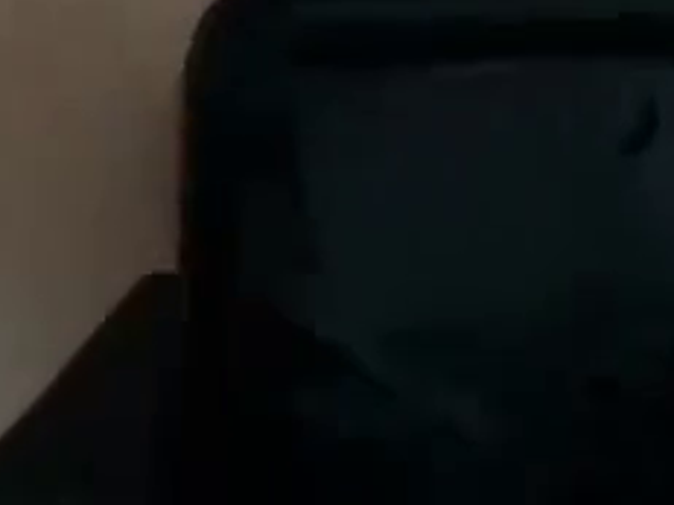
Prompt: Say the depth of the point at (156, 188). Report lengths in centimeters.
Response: 13.3 centimeters

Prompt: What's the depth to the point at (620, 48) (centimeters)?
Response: 15.4 centimeters

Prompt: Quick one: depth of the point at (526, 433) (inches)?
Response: 6.6 inches

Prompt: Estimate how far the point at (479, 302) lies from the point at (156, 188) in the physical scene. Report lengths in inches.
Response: 2.2 inches

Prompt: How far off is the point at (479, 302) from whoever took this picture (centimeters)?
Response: 15.8 centimeters

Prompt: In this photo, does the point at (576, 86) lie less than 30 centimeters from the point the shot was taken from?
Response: yes

